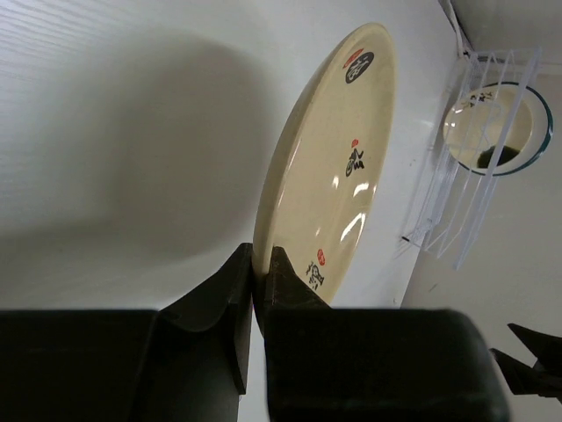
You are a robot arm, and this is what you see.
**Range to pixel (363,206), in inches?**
around 9.1 in

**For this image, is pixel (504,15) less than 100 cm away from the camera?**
yes

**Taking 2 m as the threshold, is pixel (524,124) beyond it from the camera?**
no

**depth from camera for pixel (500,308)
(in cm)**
around 93.4 cm

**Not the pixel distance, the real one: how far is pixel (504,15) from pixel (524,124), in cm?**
around 21.1 cm

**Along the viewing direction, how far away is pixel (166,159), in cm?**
around 18.1 cm

